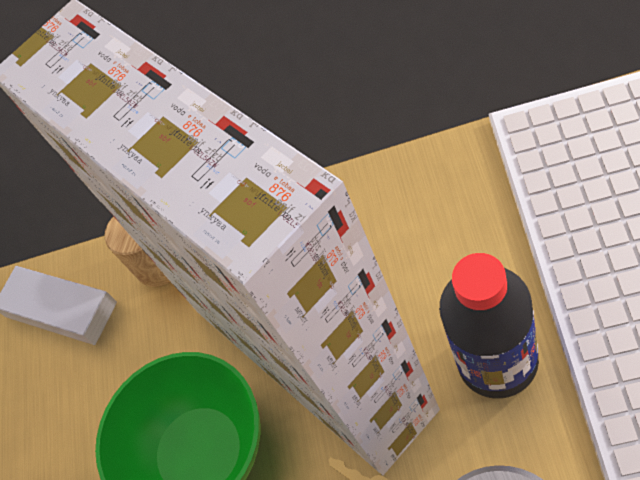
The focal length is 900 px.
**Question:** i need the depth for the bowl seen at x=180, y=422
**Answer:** 65 centimeters

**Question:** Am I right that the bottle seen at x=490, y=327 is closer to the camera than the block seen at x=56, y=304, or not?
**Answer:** yes

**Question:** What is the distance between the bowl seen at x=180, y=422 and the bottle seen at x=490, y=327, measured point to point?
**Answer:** 25 centimeters

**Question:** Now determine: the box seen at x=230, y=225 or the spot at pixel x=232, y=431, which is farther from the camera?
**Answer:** the spot at pixel x=232, y=431

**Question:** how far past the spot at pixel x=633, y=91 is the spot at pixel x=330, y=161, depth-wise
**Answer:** 111 centimeters

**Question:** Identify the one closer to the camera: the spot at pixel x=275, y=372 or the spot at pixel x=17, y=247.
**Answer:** the spot at pixel x=275, y=372

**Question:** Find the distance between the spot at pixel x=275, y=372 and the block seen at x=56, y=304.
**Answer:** 22 centimeters

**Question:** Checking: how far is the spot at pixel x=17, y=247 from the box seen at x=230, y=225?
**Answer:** 163 centimeters

